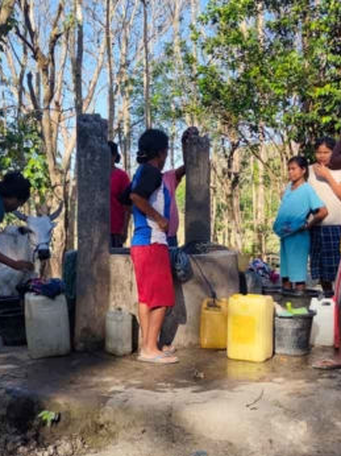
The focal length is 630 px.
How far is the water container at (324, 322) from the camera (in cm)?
506.6
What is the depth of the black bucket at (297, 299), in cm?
543.4
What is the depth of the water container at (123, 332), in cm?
483.6
